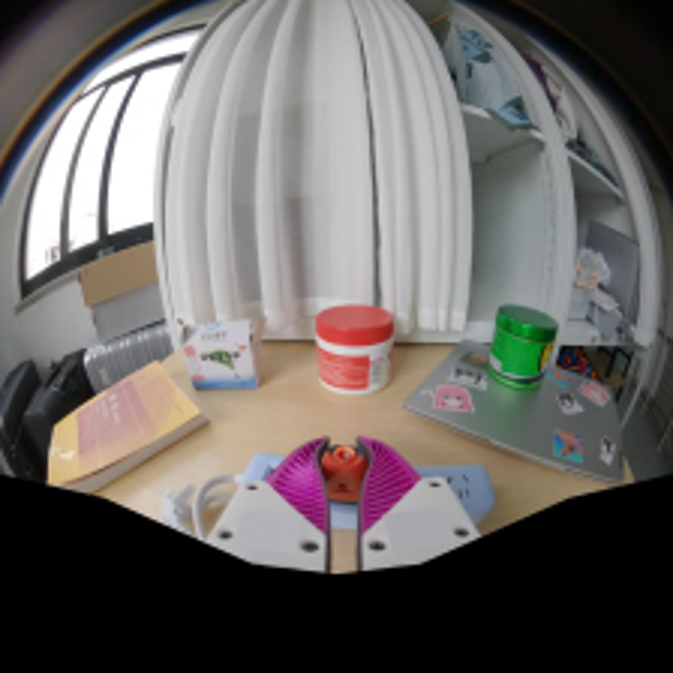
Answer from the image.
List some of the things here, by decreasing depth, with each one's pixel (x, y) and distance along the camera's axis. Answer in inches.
cardboard box: [217, 356]; 12.4 in
red and white jar: [356, 341]; 11.3 in
green jar: [524, 338]; 9.8 in
blue power strip: [473, 488]; 5.8 in

